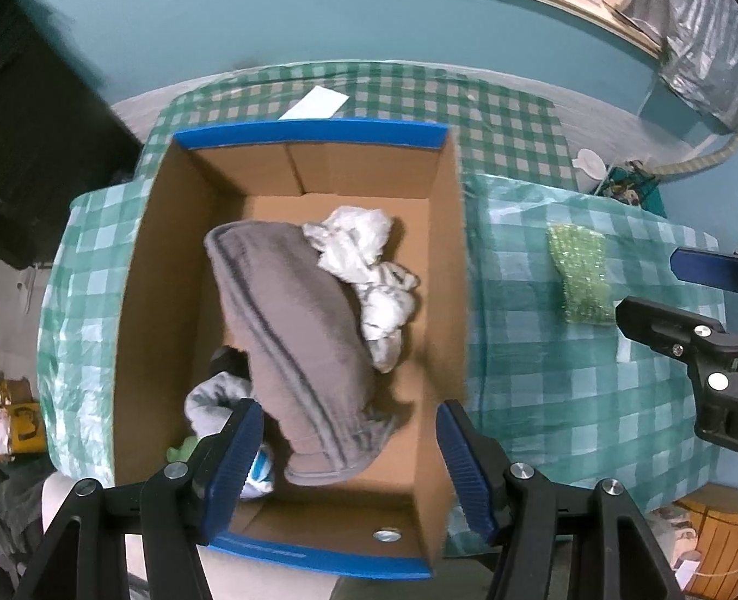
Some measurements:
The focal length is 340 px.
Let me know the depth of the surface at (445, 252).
About 23.7 centimeters.
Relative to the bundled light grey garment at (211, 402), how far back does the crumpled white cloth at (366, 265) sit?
About 5.5 centimeters.
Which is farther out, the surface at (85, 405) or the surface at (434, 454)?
The surface at (85, 405).
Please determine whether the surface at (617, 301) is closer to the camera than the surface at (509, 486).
No.
